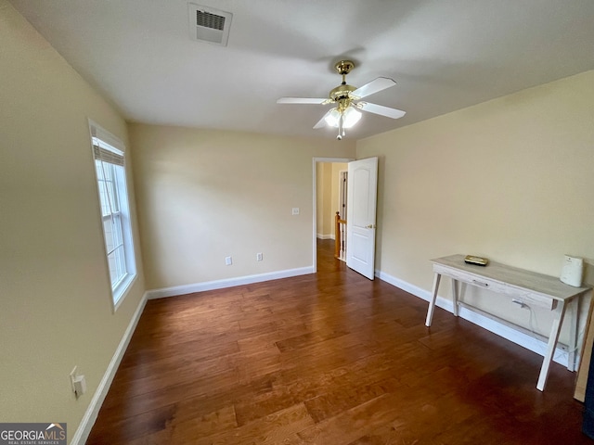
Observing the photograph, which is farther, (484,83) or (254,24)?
(484,83)

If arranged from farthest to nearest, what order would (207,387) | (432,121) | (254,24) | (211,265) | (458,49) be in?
(211,265), (432,121), (207,387), (458,49), (254,24)

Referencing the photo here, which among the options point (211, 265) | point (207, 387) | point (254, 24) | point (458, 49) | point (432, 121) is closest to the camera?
point (254, 24)

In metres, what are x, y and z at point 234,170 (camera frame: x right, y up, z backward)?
(-0.94, 0.79, -3.49)

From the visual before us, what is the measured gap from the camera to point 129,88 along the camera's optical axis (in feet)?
6.43

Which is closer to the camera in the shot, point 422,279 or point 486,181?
point 486,181

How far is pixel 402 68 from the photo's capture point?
168 centimetres

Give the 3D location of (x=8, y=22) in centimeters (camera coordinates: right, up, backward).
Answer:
(-134, 93, -108)

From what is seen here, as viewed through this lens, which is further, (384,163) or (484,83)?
(384,163)

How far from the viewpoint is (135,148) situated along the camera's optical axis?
118 inches

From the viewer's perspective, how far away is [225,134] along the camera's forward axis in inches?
133

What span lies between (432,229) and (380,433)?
2.37 m

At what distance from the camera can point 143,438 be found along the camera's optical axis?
1446 millimetres

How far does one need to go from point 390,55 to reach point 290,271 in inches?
130

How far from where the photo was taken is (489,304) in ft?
8.20

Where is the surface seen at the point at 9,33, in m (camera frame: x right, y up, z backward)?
(-1.34, 0.88, -1.08)

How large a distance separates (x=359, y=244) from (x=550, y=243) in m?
2.43

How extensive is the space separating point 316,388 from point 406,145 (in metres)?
3.16

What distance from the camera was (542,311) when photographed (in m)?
2.12

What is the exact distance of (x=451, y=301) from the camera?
2.88m

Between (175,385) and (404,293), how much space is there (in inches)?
118

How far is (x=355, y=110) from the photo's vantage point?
1.72m

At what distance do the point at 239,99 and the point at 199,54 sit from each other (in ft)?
2.42
